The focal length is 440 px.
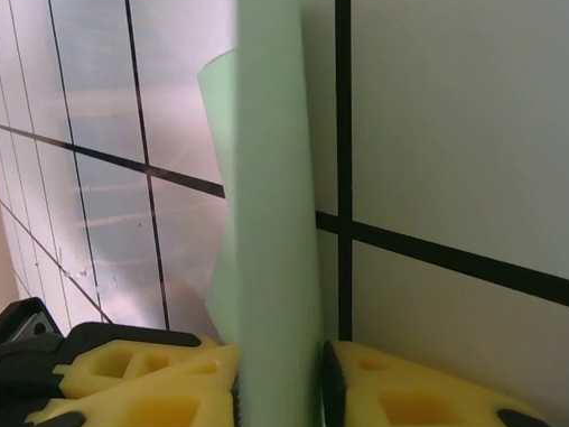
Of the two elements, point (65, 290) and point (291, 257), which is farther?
point (65, 290)

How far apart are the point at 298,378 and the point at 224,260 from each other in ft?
0.183

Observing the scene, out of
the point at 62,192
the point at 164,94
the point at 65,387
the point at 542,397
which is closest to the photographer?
the point at 542,397

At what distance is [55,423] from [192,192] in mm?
88

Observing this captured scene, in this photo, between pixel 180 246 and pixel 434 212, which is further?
pixel 180 246

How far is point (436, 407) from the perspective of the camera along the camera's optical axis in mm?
71

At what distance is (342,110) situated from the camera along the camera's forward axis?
86 mm

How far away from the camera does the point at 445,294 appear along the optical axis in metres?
0.077

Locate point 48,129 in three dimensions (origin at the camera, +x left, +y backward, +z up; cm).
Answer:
(15.0, -27.6, 5.3)

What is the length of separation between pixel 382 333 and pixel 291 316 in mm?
23

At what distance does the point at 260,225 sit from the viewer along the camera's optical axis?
0.074 metres

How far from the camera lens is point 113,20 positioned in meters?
0.162

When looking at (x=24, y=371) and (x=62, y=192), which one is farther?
(x=62, y=192)

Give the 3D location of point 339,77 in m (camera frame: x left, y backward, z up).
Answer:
(-0.011, -0.085, 0.026)

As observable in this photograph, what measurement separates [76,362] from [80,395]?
0.037 feet

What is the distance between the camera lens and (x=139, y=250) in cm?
19.2

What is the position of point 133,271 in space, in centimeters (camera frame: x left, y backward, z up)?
(7.0, -20.6, -2.7)

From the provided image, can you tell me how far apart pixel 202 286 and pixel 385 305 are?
0.261ft

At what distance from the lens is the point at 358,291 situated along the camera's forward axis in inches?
3.68

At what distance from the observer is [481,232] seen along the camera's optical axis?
2.74 inches

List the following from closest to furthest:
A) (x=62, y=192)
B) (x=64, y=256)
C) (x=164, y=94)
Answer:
(x=164, y=94)
(x=62, y=192)
(x=64, y=256)

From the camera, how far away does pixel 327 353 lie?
0.090 metres
